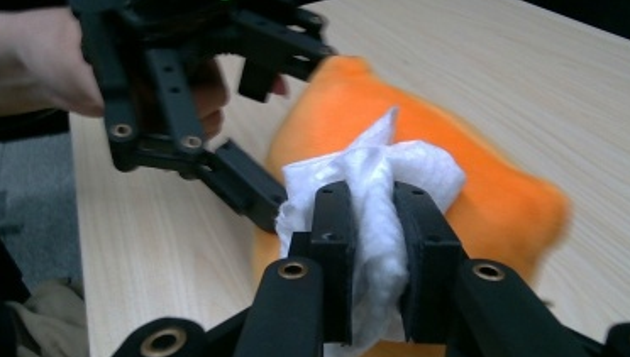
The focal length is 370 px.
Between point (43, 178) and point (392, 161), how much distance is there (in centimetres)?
159.3

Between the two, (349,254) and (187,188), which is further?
(187,188)

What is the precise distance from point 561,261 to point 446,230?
0.651ft

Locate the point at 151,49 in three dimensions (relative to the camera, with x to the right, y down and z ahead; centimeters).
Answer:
(-6.5, -5.2, 15.1)

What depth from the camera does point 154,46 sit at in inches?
6.02

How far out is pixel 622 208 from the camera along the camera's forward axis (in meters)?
0.246

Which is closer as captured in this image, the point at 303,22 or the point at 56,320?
the point at 303,22

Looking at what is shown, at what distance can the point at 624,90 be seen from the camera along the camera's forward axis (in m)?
0.347

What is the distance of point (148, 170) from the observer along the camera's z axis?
12.25 inches

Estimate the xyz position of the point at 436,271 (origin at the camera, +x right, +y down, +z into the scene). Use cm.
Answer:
(2.4, 1.8, 7.1)

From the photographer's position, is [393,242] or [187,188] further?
[187,188]

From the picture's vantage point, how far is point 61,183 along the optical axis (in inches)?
52.17

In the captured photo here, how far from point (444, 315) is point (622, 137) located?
33.1 cm

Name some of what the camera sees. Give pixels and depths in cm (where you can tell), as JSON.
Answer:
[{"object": "bunched wet wipe", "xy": [371, 203], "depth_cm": 9.0}, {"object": "orange fabric", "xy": [483, 192]}]

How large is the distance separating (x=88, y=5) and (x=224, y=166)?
8.3 centimetres

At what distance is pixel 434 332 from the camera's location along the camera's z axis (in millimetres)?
73

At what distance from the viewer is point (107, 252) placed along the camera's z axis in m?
0.252

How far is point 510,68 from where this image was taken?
38.9cm
